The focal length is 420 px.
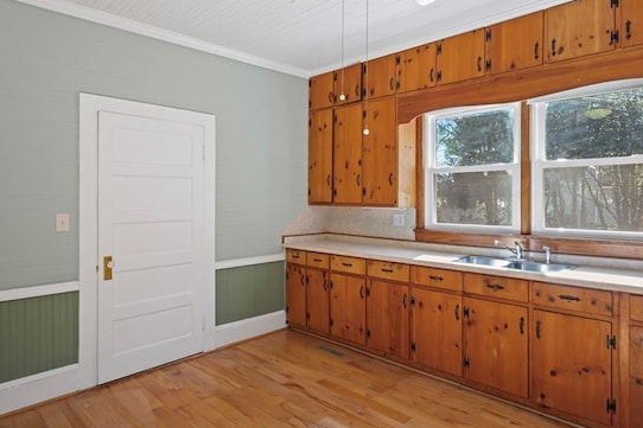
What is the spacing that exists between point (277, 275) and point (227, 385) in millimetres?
1432

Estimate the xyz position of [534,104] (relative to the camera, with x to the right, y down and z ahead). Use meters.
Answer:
(1.65, -0.84, 3.17)

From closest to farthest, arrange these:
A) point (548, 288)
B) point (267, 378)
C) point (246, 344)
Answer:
point (548, 288) < point (267, 378) < point (246, 344)

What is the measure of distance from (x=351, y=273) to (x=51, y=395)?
7.94 ft

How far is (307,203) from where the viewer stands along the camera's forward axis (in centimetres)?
466

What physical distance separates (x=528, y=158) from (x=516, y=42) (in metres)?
0.87

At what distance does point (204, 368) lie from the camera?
3.47 metres

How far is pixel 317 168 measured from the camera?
454 cm

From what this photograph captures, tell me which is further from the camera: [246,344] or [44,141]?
[246,344]

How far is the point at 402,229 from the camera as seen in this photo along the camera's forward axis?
4061 millimetres

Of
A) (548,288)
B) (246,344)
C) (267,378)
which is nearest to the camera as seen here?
(548,288)

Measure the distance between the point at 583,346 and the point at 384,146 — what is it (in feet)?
7.34

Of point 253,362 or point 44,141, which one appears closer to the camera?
point 44,141

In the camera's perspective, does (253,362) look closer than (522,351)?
No

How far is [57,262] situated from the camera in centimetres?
299

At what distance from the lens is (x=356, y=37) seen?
3.59m

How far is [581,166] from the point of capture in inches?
118

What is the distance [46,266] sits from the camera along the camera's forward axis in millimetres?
2940

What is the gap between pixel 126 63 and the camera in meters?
3.30

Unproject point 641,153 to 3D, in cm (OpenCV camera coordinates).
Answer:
(215, -41, 274)

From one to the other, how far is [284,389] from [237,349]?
960 mm

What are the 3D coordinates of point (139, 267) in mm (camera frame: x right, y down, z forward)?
(-1462, 429, 3373)

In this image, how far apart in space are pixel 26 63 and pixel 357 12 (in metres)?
2.32
